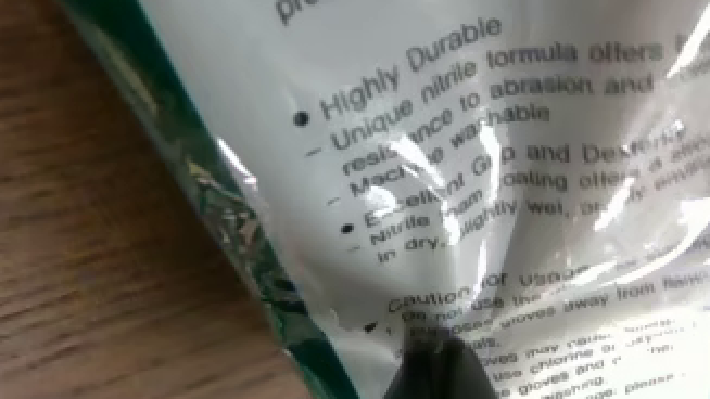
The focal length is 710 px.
Could you tell me how far apart the printed packet seen at (552, 118) and the spot at pixel (687, 300) really are? Give it in centimetres.

approximately 4.3 cm

Am I right that the spot at pixel (320, 18) is closer to the camera than the spot at pixel (220, 371), or not?

yes

How far is the spot at pixel (672, 11) away from the spot at pixel (220, 371)? Give it in centimetres.

approximately 6.4 cm

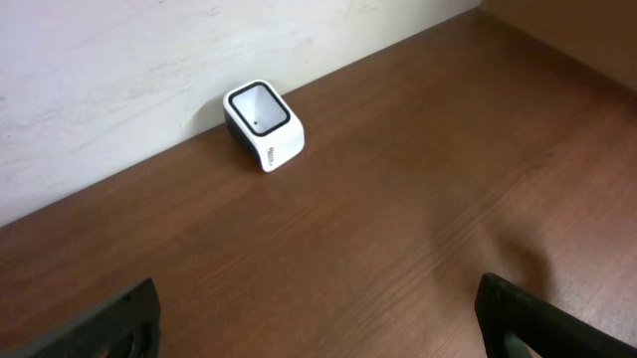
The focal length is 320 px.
Could you tell me how far apart the scanner seen at (264, 125) and the spot at pixel (506, 246) really are? Give it in centimetres.

approximately 42.0 cm

How far is the spot at pixel (343, 260) away from the spot at pixel (76, 278)? Give it in centimetres.

approximately 35.5 cm

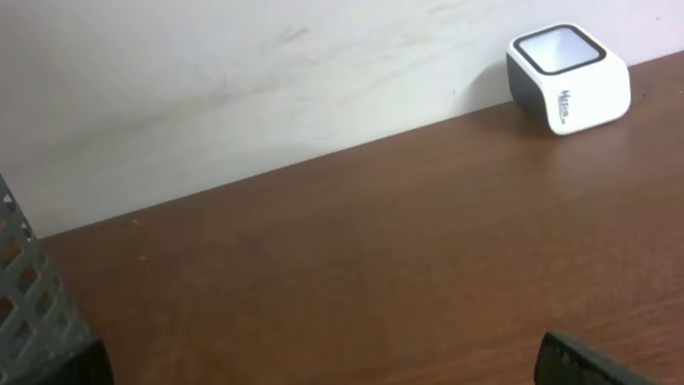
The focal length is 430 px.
Could you tell me how far apart the spot at pixel (591, 96) and the spot at pixel (558, 141) really are? Give it in centimetres.

approximately 5.6 cm

How far is the spot at pixel (85, 207) away from the spot at pixel (44, 7)? Give it in centimetres.

approximately 29.4 cm

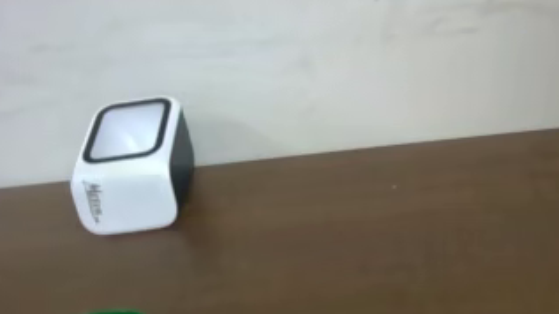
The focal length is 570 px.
Could you tell me how far apart the scanner seen at (134, 166) and the spot at pixel (501, 253) really are? Give it in centimetres.

approximately 32.4 cm

How far is the spot at pixel (549, 279) away from the spot at pixel (521, 253)? Give it in centimetres.

approximately 3.7 cm

